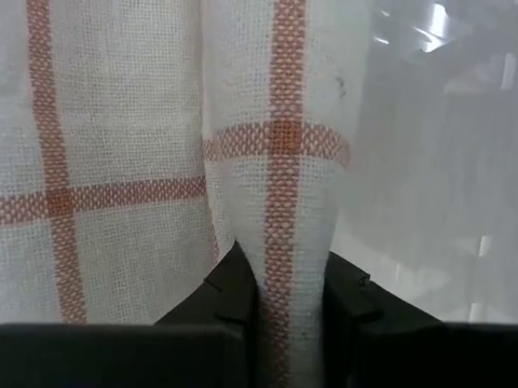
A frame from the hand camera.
**Question:** Fingertips to the cloth at pixel column 152, row 114, what's the distance? Round it.
**Answer:** I'd put it at 0.06 metres.

